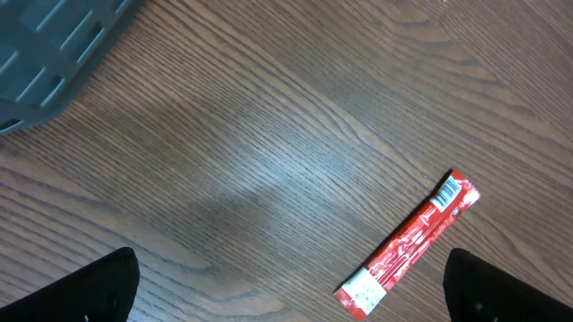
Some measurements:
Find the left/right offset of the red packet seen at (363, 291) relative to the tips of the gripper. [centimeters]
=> right 6.2
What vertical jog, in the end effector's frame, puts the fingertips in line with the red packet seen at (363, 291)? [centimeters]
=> down 12.7
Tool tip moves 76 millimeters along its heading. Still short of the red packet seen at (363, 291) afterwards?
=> yes
